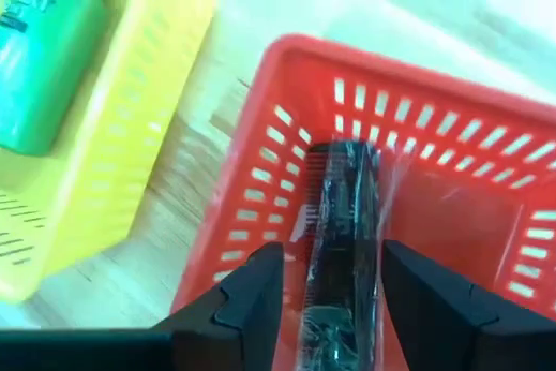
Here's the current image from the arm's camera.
1. If the hand sits mid-frame, which side of it, right or left, has less room to spare because of the green bottle seen at 29,70?
left
2. Does the green bottle seen at 29,70 come before or after the image centre in a right-to-left scan?
after
3. If you were moving the red basket seen at 459,204 instead, would you move it left or right, as the camera sees it, to put it dead centre?
left
